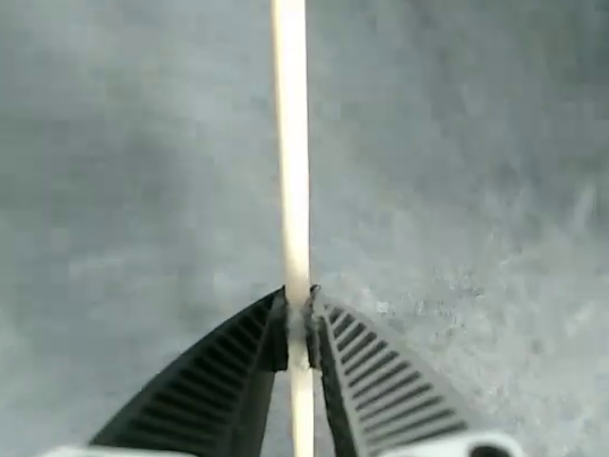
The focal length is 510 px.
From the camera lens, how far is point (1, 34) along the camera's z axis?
0.181 metres

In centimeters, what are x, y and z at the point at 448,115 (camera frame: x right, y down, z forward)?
(4.7, -3.7, 16.6)

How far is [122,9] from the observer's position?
172mm

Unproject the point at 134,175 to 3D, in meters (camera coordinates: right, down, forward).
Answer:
(-0.063, -0.019, 0.191)

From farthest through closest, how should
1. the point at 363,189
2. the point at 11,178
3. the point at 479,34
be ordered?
the point at 11,178, the point at 363,189, the point at 479,34

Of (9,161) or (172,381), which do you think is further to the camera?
(9,161)

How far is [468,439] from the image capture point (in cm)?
7.7

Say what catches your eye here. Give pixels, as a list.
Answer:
- chopstick [291, 127]

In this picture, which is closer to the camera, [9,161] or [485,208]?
[485,208]

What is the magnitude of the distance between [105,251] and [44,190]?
0.032 metres

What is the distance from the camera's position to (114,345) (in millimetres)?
216

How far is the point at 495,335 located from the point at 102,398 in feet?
0.542

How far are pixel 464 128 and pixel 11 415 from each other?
230 mm

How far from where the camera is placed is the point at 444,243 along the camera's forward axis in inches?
7.04

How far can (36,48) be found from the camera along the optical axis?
7.13 inches

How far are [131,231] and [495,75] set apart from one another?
141 millimetres

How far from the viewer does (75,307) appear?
0.700ft

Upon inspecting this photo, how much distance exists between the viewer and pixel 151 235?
198 mm
